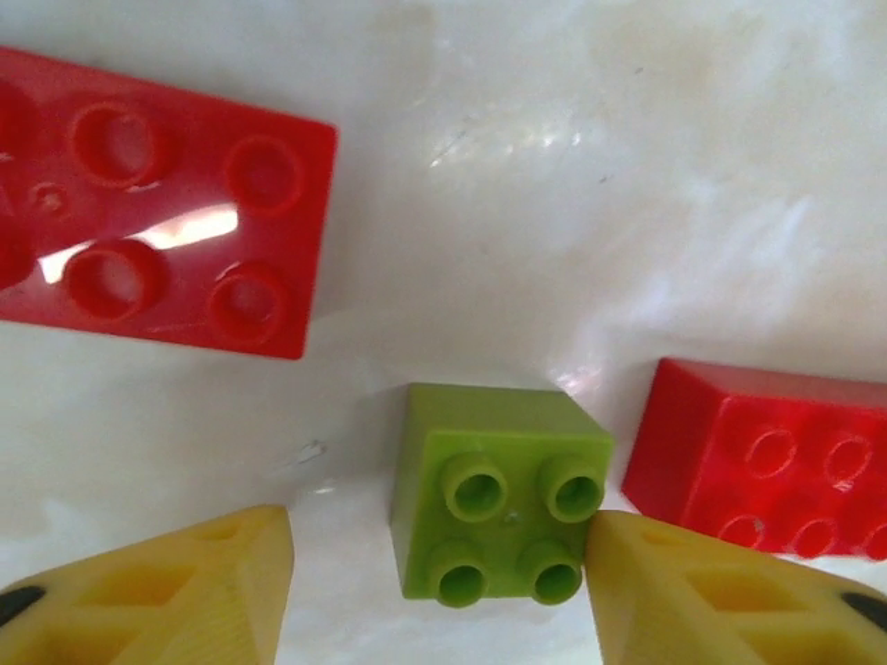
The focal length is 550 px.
Which way, leftward or rightward in the camera's view, must the square lime brick near column 501, row 467 be slid to knock into the larger red lego near column 164, row 208?
A. rightward
B. leftward
B
Tap the larger red lego near column 164, row 208 on its right side, camera view. Does the larger red lego near column 164, row 208 end up closer or farther, relative to the square lime brick near column 501, row 467?
A. closer
B. farther
B
